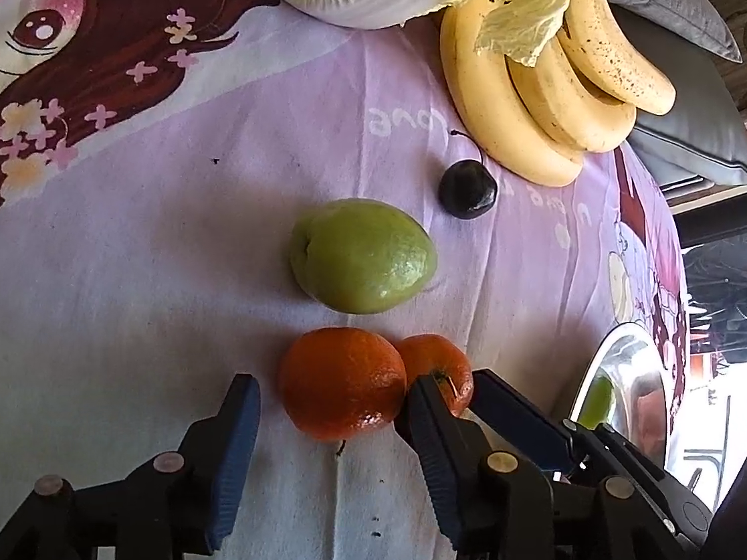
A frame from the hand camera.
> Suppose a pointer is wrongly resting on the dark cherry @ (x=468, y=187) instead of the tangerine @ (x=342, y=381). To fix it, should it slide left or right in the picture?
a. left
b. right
a
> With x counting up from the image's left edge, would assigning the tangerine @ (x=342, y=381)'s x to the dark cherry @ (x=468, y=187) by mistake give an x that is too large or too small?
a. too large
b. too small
b
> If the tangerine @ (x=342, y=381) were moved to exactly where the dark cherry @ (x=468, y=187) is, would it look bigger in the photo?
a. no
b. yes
a
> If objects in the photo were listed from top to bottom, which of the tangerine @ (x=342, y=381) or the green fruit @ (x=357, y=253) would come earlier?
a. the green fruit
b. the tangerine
a
